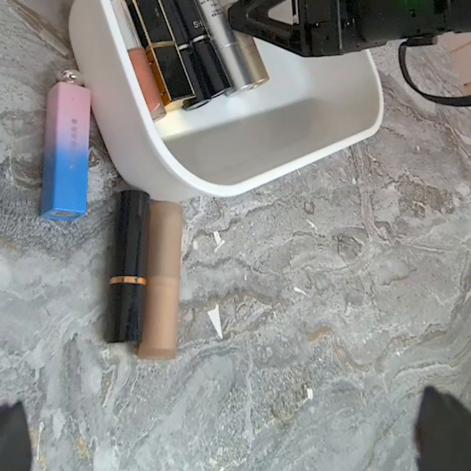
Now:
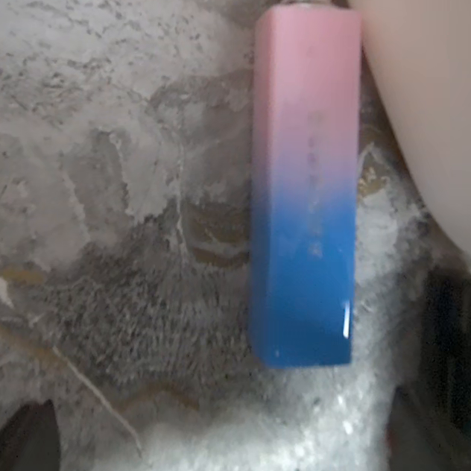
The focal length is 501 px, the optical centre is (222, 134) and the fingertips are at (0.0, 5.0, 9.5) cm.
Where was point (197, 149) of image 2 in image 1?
[19, 138]
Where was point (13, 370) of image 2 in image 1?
out of view
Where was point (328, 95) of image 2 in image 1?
[79, 115]
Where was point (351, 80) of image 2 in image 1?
[87, 114]
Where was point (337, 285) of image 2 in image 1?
[80, 181]
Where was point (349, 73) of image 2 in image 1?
[86, 111]
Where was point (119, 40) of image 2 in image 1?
out of view
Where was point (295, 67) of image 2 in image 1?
[66, 104]
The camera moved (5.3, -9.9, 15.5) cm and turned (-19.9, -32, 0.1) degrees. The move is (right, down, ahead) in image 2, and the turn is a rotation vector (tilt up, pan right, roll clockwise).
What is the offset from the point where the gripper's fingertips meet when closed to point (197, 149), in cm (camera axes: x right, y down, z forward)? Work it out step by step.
In image 1: (19, 138)
Lens distortion: small
Without the rotation = (19, 138) rotated by (19.9, 32, -0.1) degrees = (309, -42)
Parallax in y = -42 - 149 = -191 px
Pixels from centre = -42 - 134 = -176 px
Depth = (focal length · move down - pixels from centre · move ahead) / parallax = (501 · (-9.9) - (-176) · 15.5) / (-191) = (-4959.9 - (-2728)) / (-191) = -2231.9 / (-191) = 11.7 cm
Right of the camera = (x - centre x) · depth / focal length = (197 - 222) · 11.7 / 501 = -0.6 cm
Down from the camera = (y - centre y) · depth / focal length = (149 - 134) · 11.7 / 501 = 0.4 cm
Offset = (right, down, depth) - fingertips = (-0.6, 0.4, 11.7) - (0.0, 5.0, 9.5) = (-0.6, -4.6, 2.2) cm
Would the fingertips close on that exact spot? no
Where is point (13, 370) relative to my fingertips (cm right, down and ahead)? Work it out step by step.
In image 1: out of view, so can't triangulate
Estimated depth ≈ 10.9 cm
Right of the camera ≈ -4.6 cm
Down from the camera ≈ 4.8 cm
Offset = (right, down, depth) - fingertips = (-4.6, 4.8, 10.9) - (0.0, 5.0, 9.5) = (-4.6, -0.2, 1.4) cm
Would the fingertips close on that exact spot? maybe
